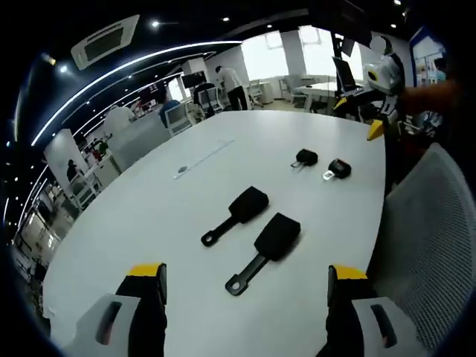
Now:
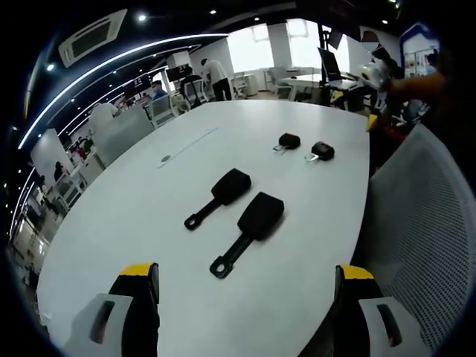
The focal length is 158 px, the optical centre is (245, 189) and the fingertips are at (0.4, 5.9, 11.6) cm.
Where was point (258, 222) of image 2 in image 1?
[275, 243]
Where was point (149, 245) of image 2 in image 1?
[164, 256]
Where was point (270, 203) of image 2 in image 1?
[287, 224]
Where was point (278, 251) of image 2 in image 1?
[293, 272]
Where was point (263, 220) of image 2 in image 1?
[280, 241]
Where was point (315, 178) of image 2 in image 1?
[331, 197]
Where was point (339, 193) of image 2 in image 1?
[355, 212]
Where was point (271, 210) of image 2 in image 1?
[287, 232]
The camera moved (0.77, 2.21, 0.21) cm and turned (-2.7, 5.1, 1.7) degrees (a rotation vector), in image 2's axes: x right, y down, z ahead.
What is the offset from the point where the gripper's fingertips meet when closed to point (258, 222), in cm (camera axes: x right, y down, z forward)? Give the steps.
Match in image 1: (275, 243)
Lens distortion: too large to triangulate
Estimated depth ≈ 24.0 cm
Right of the camera = (x - centre x) · depth / focal length = (258 - 245) · 24.0 / 158 = 2.0 cm
Down from the camera = (y - centre y) · depth / focal length = (222 - 189) · 24.0 / 158 = 5.0 cm
From the fingertips = (right, down, depth) - fingertips = (2.0, 5.0, 24.0) - (0.4, 5.9, 11.6) = (1.6, -0.9, 12.4) cm
Between the fingers? no
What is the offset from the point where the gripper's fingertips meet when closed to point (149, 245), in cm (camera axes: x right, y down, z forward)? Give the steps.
Match in image 1: (164, 256)
Lens distortion: too large to triangulate
Estimated depth ≈ 26.9 cm
Right of the camera ≈ -19.8 cm
Down from the camera ≈ 11.7 cm
From the fingertips = (right, down, depth) - fingertips = (-19.8, 11.7, 26.9) - (0.4, 5.9, 11.6) = (-20.2, 5.8, 15.3) cm
Between the fingers? no
